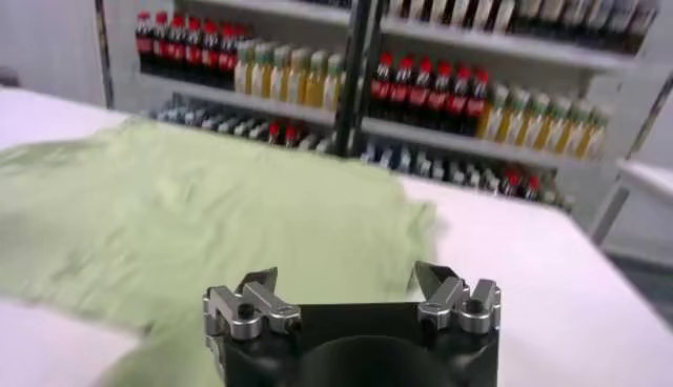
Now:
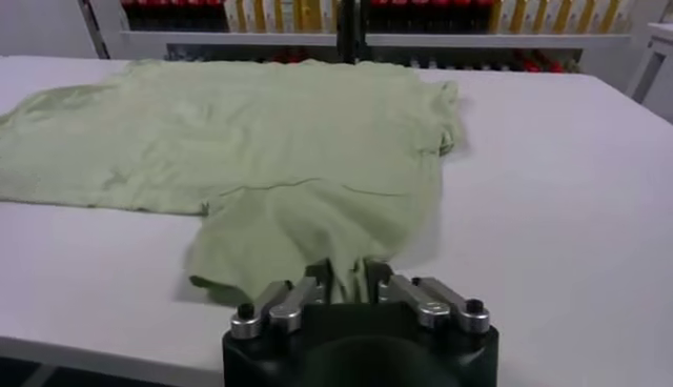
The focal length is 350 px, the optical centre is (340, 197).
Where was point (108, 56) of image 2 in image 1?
[112, 95]
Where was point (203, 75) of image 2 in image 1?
[195, 145]
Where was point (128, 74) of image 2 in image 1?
[122, 132]
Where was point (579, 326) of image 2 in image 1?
out of view
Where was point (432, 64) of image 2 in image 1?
[421, 156]
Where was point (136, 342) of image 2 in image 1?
out of view
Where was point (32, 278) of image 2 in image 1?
out of view
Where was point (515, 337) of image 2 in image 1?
out of view
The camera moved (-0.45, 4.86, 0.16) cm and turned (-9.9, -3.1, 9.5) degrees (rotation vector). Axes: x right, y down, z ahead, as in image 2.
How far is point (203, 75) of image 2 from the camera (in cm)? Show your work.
In image 1: (195, 145)
Lens distortion: small
Corrected for the turn = (195, 145) rotated by (9.9, 3.1, -9.5) degrees = (200, 107)
Parallax in y = 107 - 75 = 32 px
Pixels from centre = 107 - 197 = -90 px
Depth = (focal length × move down - pixels from centre × move ahead) / parallax = (350 × 4.86 - (-90) × 0.16) / 32 = (1701 - (-14.4)) / 32 = 1715.4 / 32 = 53.6 cm
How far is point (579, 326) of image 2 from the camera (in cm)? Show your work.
In image 1: out of view, so can't triangulate
Estimated depth ≈ 20.1 cm
